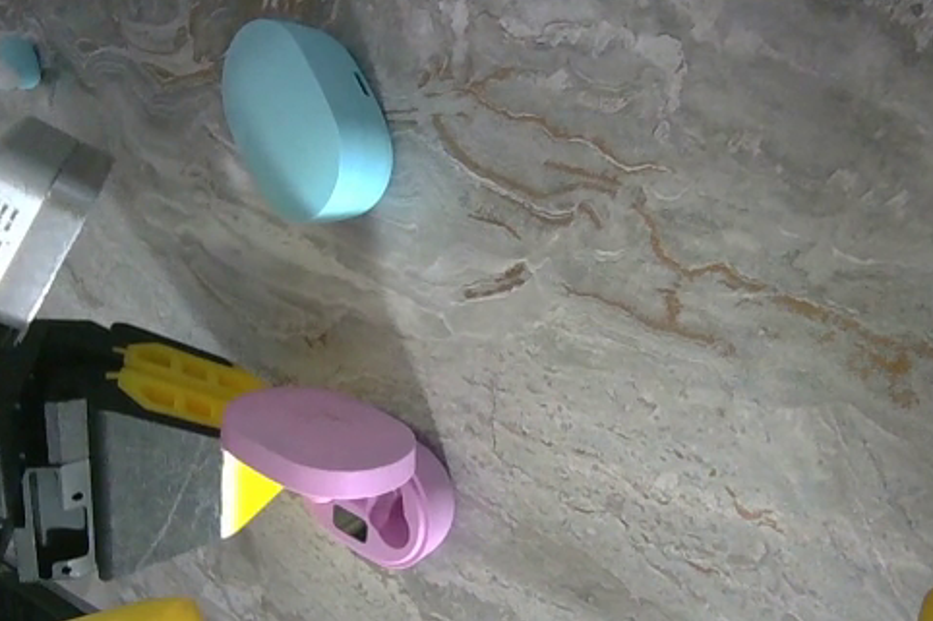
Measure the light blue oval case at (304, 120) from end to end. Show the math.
Physical span: about 5.9 cm
Endpoints: (255, 21), (352, 215)
Apparent span = sqrt((352 - 255)^2 + (215 - 21)^2) = 217 px
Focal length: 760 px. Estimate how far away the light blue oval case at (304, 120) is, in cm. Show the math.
Depth = focal length * physical span / apparent span = 760 * 5.9 / 217 = 20.7 cm
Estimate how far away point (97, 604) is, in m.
0.394
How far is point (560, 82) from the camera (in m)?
0.187
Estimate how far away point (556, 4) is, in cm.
18.4
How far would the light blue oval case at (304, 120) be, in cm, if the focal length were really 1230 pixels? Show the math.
Depth = focal length * physical span / apparent span = 1230 * 5.9 / 217 = 33.4 cm
